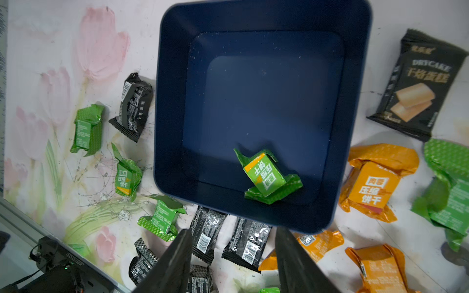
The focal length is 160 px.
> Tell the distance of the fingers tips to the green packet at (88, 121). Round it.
Approximately 30 centimetres
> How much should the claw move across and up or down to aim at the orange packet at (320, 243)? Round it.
9 centimetres to the right; 8 centimetres down
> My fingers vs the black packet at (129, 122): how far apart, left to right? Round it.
15 centimetres to the left
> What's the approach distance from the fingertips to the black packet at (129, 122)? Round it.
Approximately 16 centimetres
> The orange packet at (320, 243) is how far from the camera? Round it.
Approximately 17 centimetres
